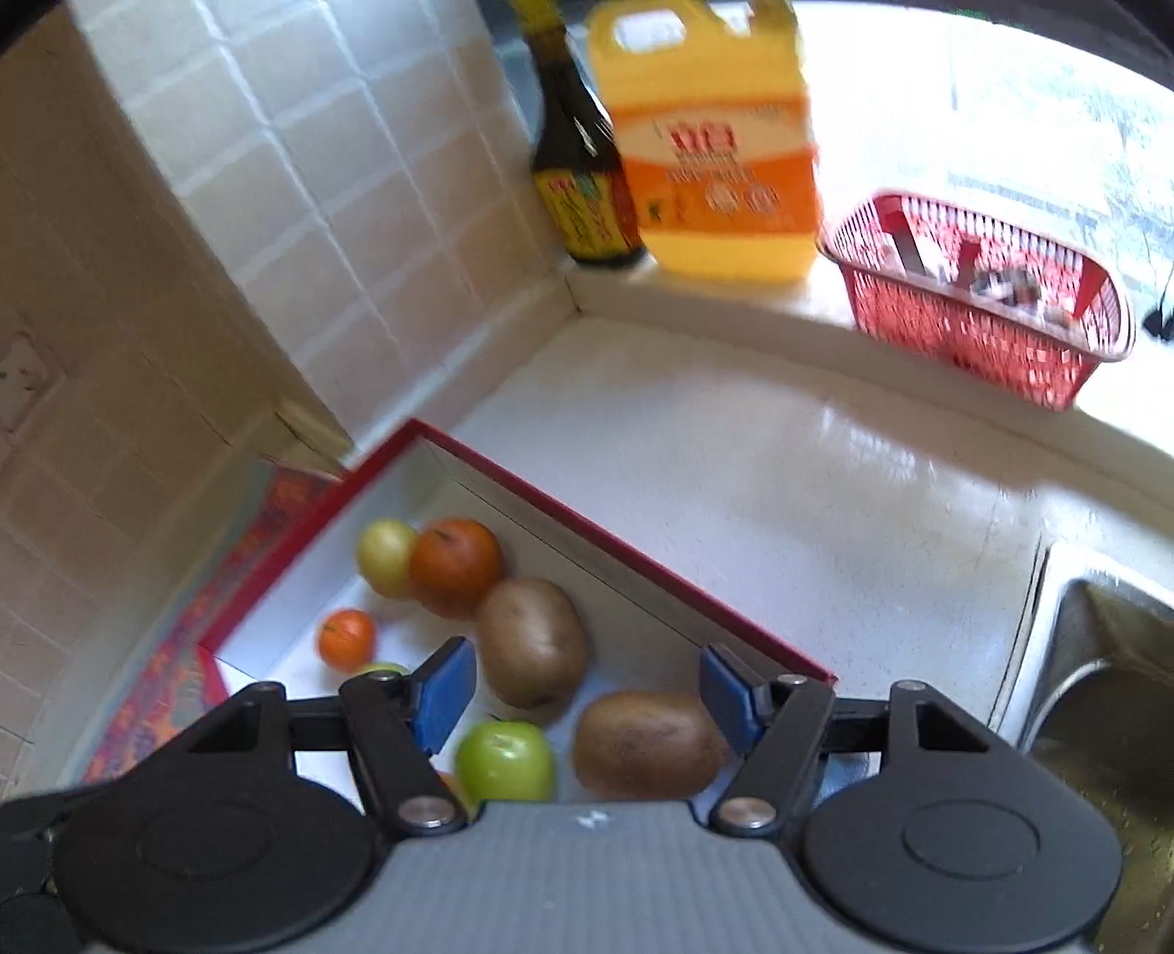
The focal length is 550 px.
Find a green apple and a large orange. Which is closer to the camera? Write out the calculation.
Green apple: pixel (503, 759), depth ≈ 22.2 cm
Large orange: pixel (454, 564), depth ≈ 28.9 cm
Compare the depths: 22.2 < 28.9
Closer: green apple
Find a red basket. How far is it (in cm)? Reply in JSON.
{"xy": [935, 319], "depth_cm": 25.6}
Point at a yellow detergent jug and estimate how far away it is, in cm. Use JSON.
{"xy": [711, 107], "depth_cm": 26.7}
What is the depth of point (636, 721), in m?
0.212
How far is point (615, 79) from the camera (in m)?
0.280
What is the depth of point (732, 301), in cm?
37.4
